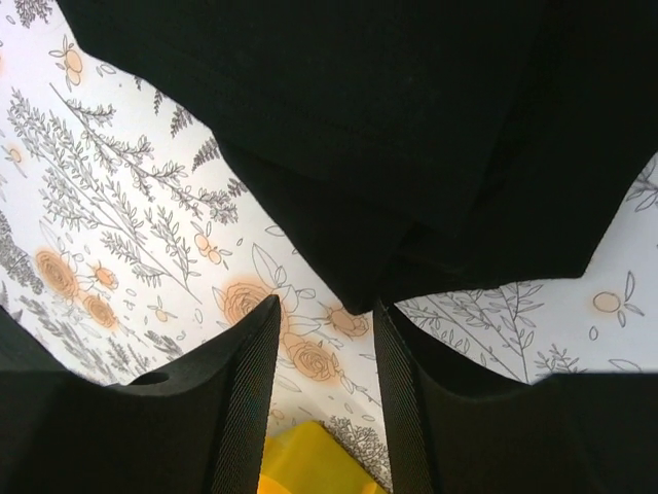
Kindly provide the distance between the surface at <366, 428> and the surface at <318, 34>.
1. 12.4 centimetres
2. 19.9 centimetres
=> 2
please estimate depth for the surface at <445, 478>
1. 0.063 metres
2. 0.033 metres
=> 1
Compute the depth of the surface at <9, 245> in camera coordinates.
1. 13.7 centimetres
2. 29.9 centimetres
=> 2
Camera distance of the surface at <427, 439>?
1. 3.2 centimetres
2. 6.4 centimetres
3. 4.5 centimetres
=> 2
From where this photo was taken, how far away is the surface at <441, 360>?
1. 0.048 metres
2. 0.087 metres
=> 2
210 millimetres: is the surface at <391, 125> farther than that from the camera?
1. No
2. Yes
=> 1
